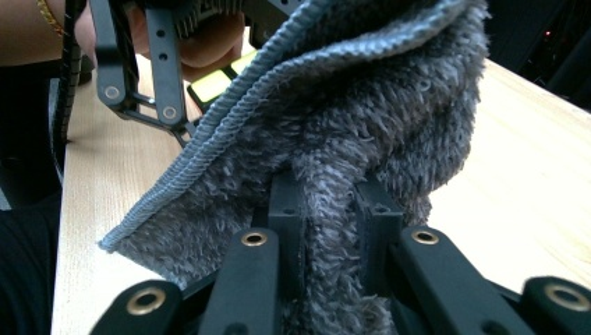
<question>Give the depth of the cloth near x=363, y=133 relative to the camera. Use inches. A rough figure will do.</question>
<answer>~3 inches</answer>
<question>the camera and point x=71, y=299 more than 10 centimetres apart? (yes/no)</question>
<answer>yes</answer>
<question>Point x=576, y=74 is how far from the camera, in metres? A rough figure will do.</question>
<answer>~1.26 metres</answer>
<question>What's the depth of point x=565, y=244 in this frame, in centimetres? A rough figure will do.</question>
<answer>~24 centimetres</answer>
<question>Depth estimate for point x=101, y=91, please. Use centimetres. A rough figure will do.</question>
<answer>~12 centimetres</answer>
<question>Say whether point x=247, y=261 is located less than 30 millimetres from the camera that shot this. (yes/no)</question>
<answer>no</answer>
